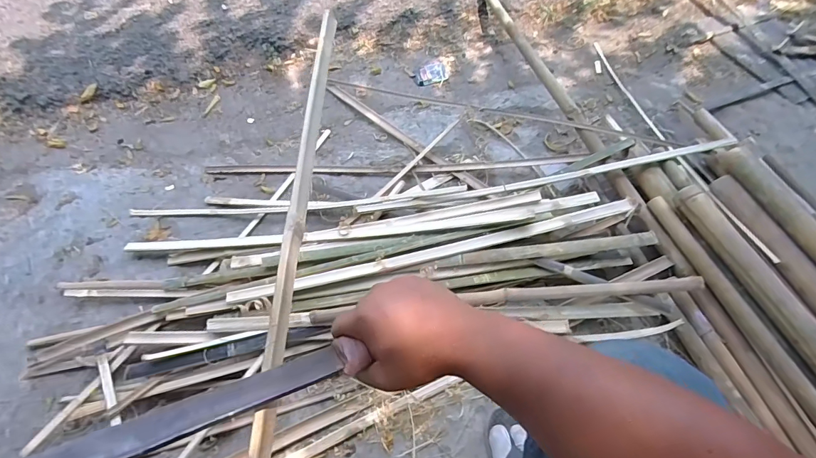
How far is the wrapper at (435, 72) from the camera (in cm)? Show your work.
Opposite edges: (417, 74), (448, 74)
True size ≈ 10.6 cm
Apparent size = 448 - 417 = 31 px
Focal length ≈ 410 px
Depth = focal length * true size / apparent size = 410 * 10.6 / 31 = 140.2 cm
